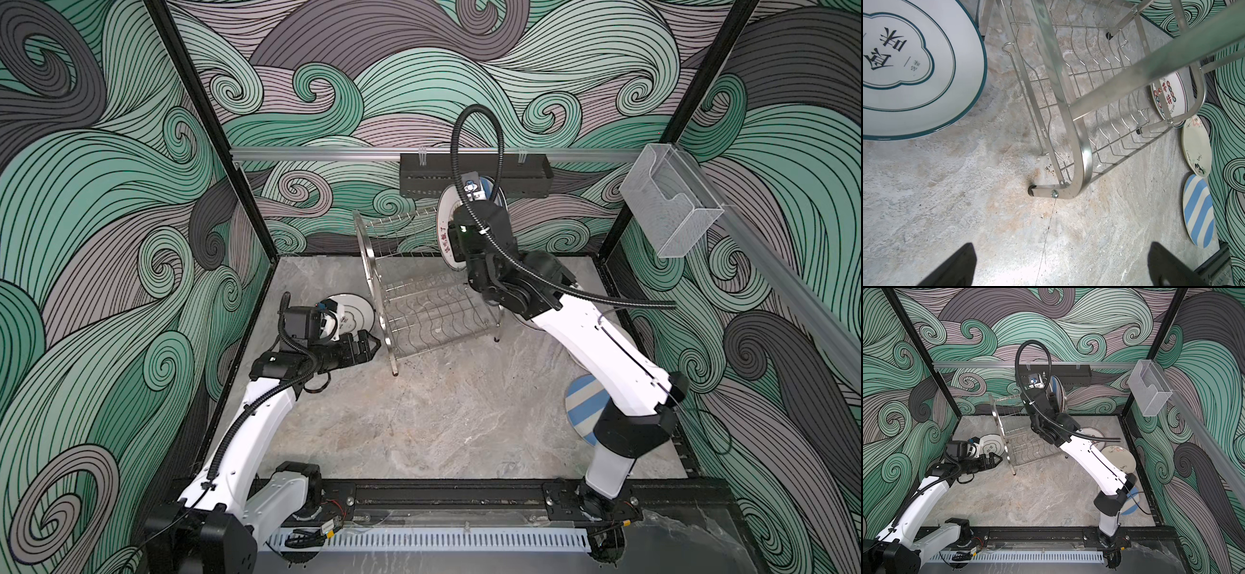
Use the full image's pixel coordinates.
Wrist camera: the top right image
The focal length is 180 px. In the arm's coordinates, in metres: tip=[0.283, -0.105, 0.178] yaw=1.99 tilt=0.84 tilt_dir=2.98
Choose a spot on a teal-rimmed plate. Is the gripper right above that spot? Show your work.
Teal-rimmed plate: at (885, 58)
Where the gripper would land: (991, 214)
Gap right in the picture ≈ -0.127 m
Gap up in the picture ≈ 0.165 m
Picture right, in the arm's axes = (cos(yaw), sin(yaw)) = (cos(1.99), sin(1.99)) = (-0.407, 0.913)
Picture up, in the arm's axes = (-sin(yaw), cos(yaw)) = (-0.913, -0.407)
Move = gap right × picture right + gap up × picture up = -0.127 × (-0.407, 0.913) + 0.165 × (-0.913, -0.407) = (-0.099, -0.183) m
Goal = tip + move = (0.283, -0.105) + (-0.099, -0.183) = (0.184, -0.288) m
Length of the move = √((-0.099)² + (-0.183)²) = 0.208 m
Lined up (within 0.02 m)? 0.208 ≥ 0.02, so no
